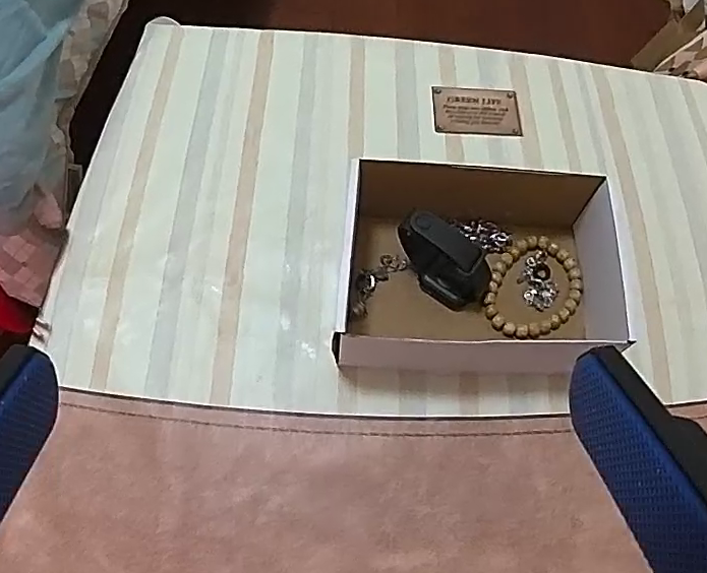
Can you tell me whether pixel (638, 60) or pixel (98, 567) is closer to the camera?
pixel (98, 567)
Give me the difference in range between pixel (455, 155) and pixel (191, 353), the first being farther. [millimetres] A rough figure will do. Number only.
70
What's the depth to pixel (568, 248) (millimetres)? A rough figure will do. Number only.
452
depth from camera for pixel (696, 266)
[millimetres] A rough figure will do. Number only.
452
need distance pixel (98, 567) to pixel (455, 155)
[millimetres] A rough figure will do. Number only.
400
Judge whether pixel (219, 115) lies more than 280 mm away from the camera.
yes
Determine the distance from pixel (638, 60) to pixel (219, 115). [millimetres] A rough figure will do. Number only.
839
